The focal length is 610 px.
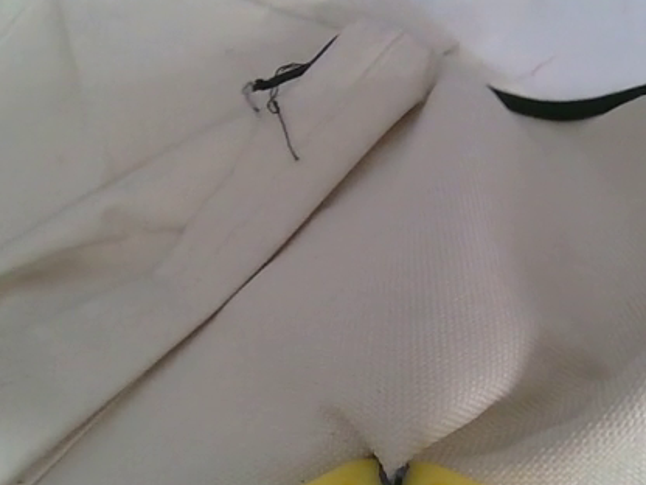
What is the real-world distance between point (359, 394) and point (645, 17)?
430 mm

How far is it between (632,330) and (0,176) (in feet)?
1.058

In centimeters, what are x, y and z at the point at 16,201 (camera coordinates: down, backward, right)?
(-2.1, -33.0, -15.6)

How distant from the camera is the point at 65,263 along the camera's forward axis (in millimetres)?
314

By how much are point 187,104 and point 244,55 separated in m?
0.040

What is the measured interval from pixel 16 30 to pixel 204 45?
106 millimetres

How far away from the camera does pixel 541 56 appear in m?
0.406

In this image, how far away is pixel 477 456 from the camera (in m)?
0.097

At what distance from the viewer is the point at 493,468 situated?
0.302 ft

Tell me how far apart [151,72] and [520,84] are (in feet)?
0.759

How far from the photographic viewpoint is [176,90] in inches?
12.72

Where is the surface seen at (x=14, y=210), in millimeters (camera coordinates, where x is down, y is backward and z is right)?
(-16, -328, -156)

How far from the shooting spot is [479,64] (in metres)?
0.400

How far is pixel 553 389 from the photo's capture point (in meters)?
0.106

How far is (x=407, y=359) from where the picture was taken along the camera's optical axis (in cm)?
11.0

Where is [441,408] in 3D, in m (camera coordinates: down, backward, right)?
(0.028, -0.100, 0.020)

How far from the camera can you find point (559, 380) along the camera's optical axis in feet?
0.354

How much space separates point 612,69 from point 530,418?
0.380 meters
